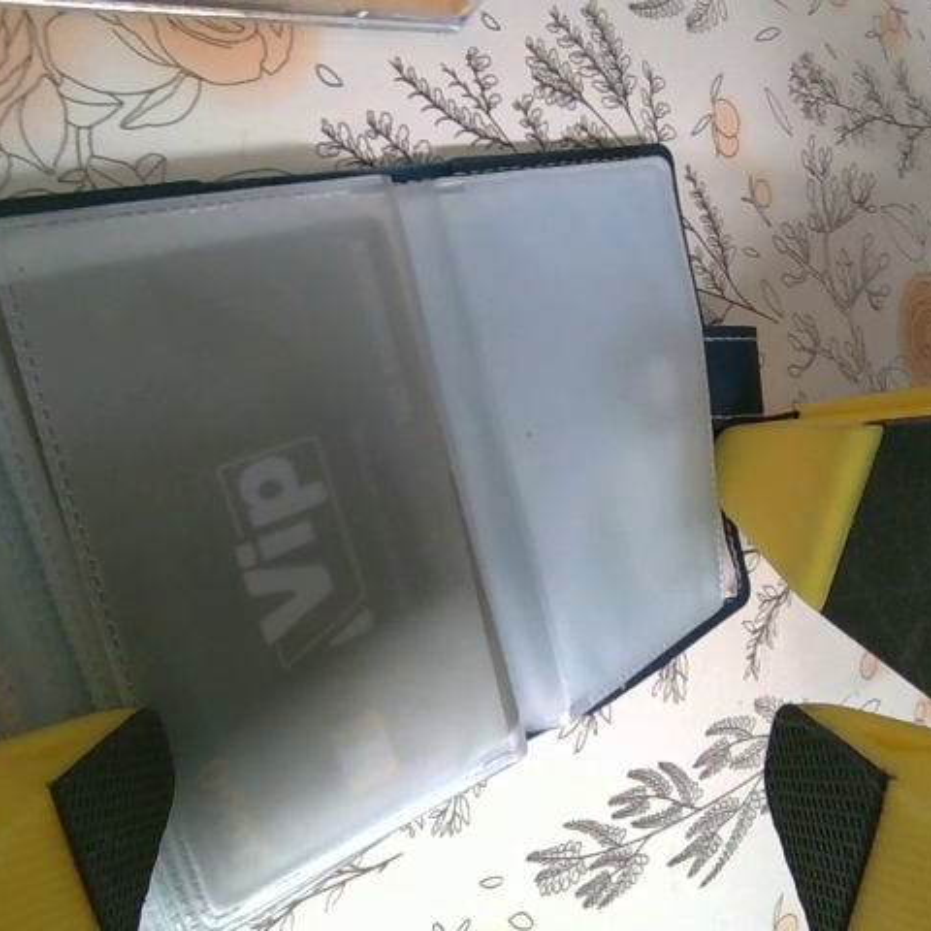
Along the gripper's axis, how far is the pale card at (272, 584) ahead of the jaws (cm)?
1.7 cm along the approach axis.
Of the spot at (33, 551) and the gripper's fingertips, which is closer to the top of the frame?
The spot at (33, 551) is nearer the top of the frame than the gripper's fingertips.
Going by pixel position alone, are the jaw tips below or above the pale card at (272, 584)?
The jaw tips appear below the pale card at (272, 584) in the picture.
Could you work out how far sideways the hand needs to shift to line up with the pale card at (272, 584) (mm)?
27 mm left, roughly.
